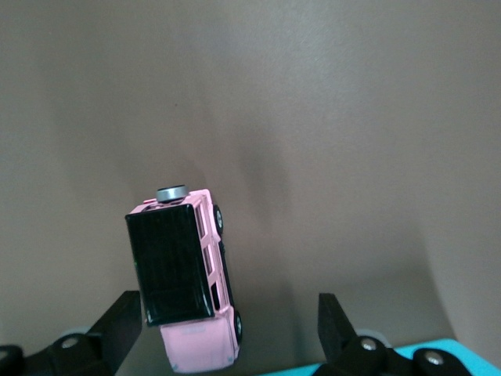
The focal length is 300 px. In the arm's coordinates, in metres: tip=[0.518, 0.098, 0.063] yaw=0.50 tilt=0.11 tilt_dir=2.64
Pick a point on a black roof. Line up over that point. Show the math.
Black roof: at (164, 234)
Going straight down, the gripper lands at: (239, 275)
Offset right in the image: about -0.033 m
Offset up in the image: about 0.037 m
Image right, in the arm's axes = (cos(yaw), sin(yaw)) = (cos(0.50), sin(0.50)) = (0.878, 0.479)
Image up, in the arm's axes = (-sin(yaw), cos(yaw)) = (-0.479, 0.878)
Move = offset right * image right + offset up * image up = -0.033 * (0.878, 0.479) + 0.037 * (-0.479, 0.878) = (-0.047, 0.017) m
New position = tip + move = (0.518, 0.098) + (-0.047, 0.017) = (0.471, 0.115) m
Length of the move = sqrt((-0.047)^2 + 0.017^2) = 0.050 m
Lined up to begin with (within 0.02 m)? 0.050 >= 0.02, so no
